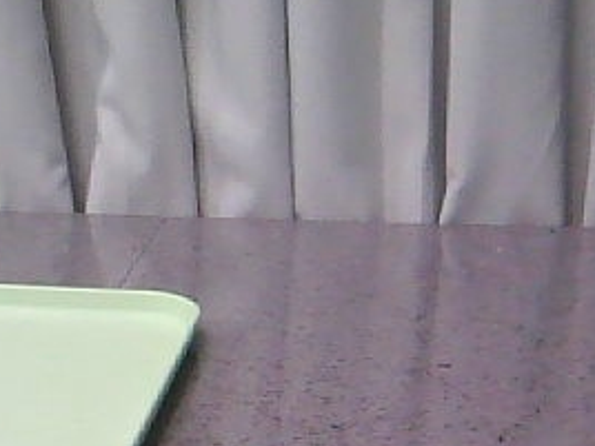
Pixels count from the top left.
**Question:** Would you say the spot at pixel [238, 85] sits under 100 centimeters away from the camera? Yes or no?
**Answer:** Yes.

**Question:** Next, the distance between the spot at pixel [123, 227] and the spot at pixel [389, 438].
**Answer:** About 35.6 centimeters.

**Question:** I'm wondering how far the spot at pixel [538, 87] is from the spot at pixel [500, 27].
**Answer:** About 4.8 centimeters.

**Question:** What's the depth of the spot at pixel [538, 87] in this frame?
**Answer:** About 73.1 centimeters.

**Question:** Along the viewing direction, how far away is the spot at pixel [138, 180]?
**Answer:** About 77.6 centimeters.

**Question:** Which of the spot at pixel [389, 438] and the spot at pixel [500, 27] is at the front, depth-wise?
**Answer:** The spot at pixel [389, 438].

